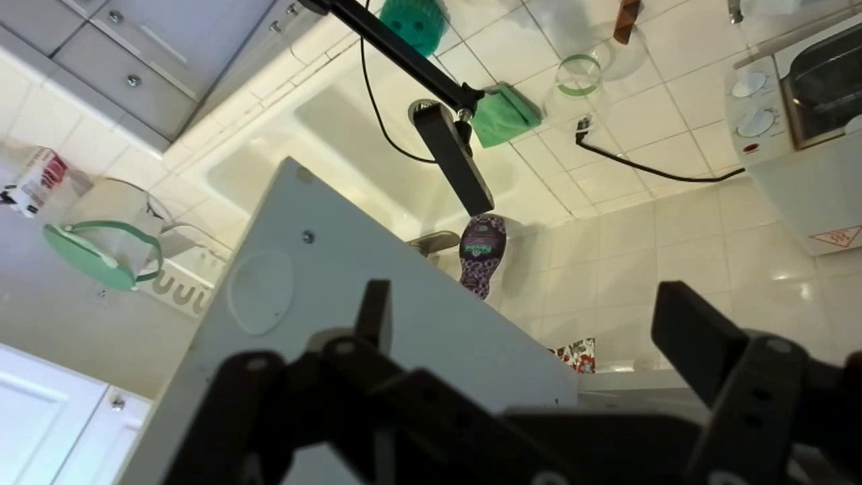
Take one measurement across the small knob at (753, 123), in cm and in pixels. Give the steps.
Physical size ≈ 4.5 cm
Opposite edges: (742, 136), (768, 109)
Size in pixels = √((768 − 742)² + (136 − 109)²) = 37 px
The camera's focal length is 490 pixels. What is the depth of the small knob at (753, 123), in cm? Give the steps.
Distance = focal length × physical size ÷ size in pixels = 490 × 4.5 ÷ 37 = 59.6 cm
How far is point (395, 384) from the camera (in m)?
0.095
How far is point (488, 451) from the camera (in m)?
0.076
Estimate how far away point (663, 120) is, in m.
0.818
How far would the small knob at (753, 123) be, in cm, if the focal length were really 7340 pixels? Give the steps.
Distance = focal length × physical size ÷ size in pixels = 7340 × 4.5 ÷ 37 = 892.7 cm
